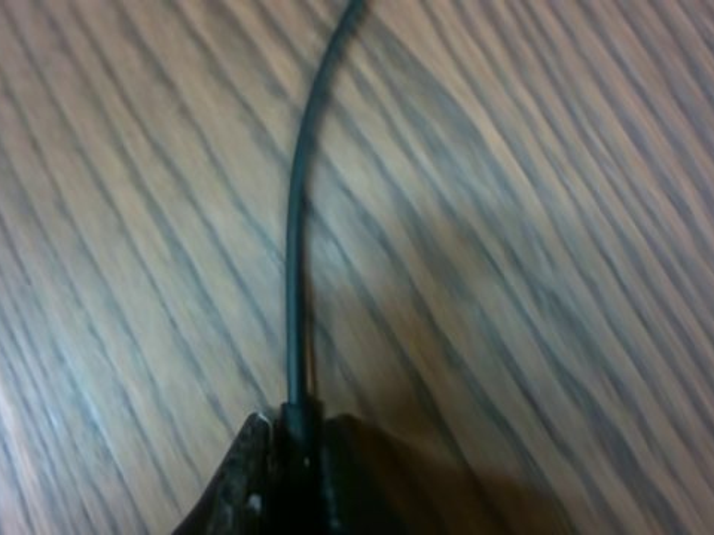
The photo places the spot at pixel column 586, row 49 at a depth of 10.0 cm.
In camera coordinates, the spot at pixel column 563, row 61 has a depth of 10.0 cm.
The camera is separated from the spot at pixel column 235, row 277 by 10.2 cm.
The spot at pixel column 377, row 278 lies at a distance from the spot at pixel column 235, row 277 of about 3.0 cm.
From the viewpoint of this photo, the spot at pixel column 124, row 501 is 10.0 cm away.
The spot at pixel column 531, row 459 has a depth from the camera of 9.6 cm.
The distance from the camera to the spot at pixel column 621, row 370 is 9.6 cm.
